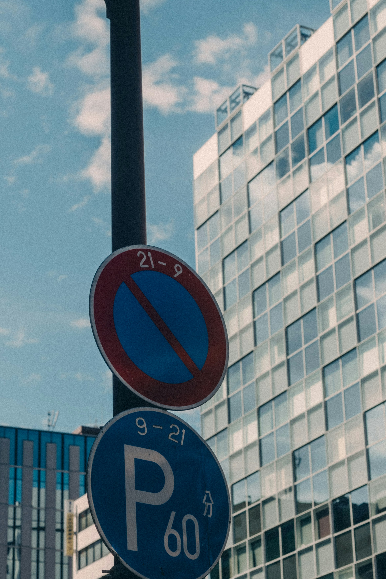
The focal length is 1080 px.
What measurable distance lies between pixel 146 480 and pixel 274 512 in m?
50.3

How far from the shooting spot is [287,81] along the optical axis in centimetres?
5939

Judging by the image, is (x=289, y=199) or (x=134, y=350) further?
(x=289, y=199)

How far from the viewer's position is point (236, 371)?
59.0 meters

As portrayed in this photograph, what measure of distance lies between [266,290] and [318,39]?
43.3 ft

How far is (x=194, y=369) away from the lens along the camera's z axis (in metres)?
4.52

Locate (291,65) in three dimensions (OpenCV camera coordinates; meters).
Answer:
(5.28, -11.98, 59.30)

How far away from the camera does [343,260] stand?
51.4 m

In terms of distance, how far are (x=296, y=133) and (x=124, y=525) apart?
54.8 meters

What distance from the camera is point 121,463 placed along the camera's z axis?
399cm

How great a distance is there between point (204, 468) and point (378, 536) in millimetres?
42840

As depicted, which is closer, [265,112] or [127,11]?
[127,11]

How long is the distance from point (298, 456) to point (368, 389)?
6311mm

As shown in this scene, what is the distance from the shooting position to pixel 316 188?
5488 centimetres

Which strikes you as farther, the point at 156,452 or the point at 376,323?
the point at 376,323

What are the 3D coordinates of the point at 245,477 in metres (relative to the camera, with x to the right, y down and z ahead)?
(2.74, 9.83, 56.33)

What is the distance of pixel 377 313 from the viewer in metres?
47.9

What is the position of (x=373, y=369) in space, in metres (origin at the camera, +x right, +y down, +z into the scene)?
(7.86, 3.50, 47.48)

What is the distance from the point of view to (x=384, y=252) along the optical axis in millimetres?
48356

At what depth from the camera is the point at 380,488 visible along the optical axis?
150 feet

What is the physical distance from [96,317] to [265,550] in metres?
50.7

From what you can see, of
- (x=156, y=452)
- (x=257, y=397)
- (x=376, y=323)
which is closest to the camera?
(x=156, y=452)

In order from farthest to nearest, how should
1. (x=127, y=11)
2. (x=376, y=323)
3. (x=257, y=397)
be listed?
(x=257, y=397), (x=376, y=323), (x=127, y=11)
